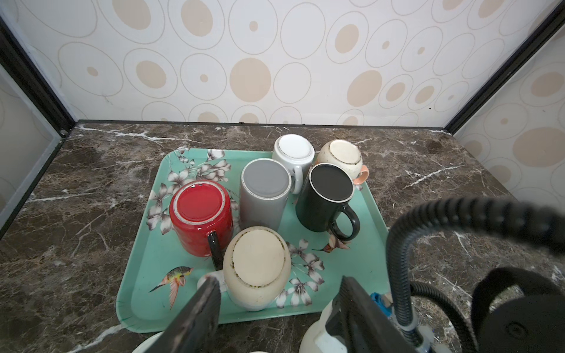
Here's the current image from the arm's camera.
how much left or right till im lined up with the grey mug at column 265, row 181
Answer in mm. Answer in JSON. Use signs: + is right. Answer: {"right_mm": -17}
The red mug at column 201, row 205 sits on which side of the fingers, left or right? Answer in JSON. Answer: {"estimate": "left"}
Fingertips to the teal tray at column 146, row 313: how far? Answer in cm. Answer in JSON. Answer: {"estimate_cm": 27.7}
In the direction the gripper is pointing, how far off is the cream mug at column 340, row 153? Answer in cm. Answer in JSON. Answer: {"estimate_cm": 30.0}
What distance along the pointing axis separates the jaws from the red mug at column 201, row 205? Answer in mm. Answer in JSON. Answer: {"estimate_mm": 174}
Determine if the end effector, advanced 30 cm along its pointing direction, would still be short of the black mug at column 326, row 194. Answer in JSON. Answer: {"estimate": false}
